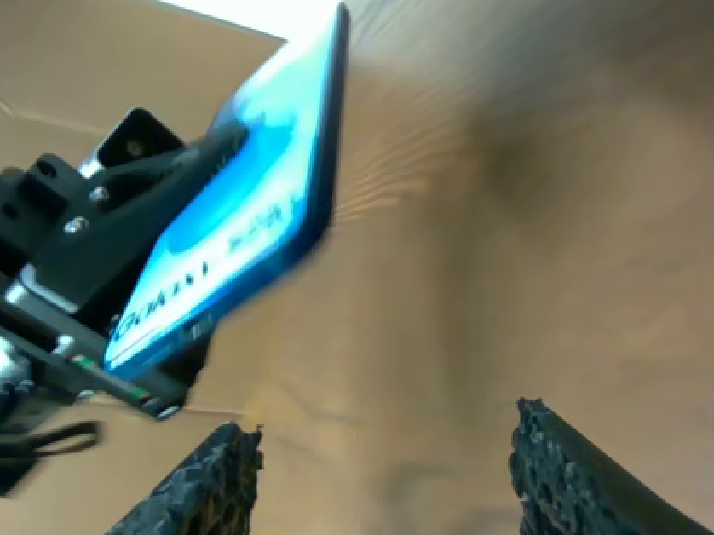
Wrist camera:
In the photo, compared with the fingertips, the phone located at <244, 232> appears higher.
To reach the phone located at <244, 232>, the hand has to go left.
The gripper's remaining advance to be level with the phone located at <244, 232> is 5 centimetres.
